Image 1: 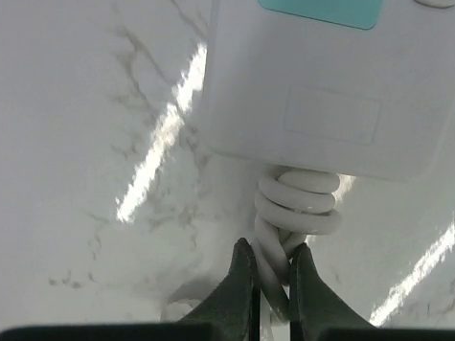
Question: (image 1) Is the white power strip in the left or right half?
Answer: right

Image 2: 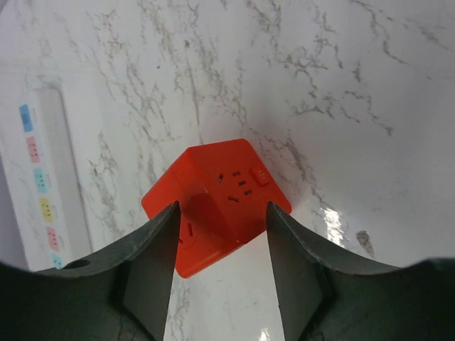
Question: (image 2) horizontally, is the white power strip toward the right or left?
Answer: left

